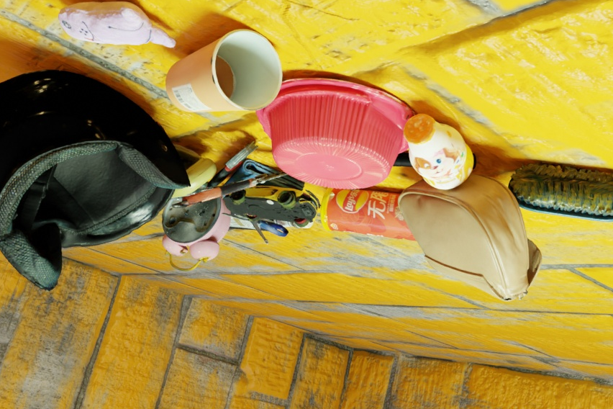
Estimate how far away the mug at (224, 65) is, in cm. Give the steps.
Edges: (166, 74), (282, 74)
True span ≈ 11.9 cm
Span in the image = 282 − 166 = 116 px
Focal length ≈ 660 px
Distance from the camera = focal length × true span / span in the image = 660 × 11.9 / 116 = 67.7 cm
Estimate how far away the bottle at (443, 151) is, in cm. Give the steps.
Edges: (408, 119), (464, 181)
True span ≈ 9.2 cm
Span in the image = √((464 − 408)² + (181 − 119)²) = 84 px
Distance from the camera = focal length × true span / span in the image = 660 × 9.2 / 84 = 72.3 cm
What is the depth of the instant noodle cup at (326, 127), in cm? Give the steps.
Edges: (256, 113), (413, 113)
True span ≈ 18.1 cm
Span in the image = 413 − 256 = 157 px
Distance from the camera = focal length × true span / span in the image = 660 × 18.1 / 157 = 76.1 cm
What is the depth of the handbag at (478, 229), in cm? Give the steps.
Edges: (401, 193), (526, 292)
True span ≈ 19.8 cm
Span in the image = √((526 − 401)² + (292 − 193)²) = 159 px
Distance from the camera = focal length × true span / span in the image = 660 × 19.8 / 159 = 82.2 cm
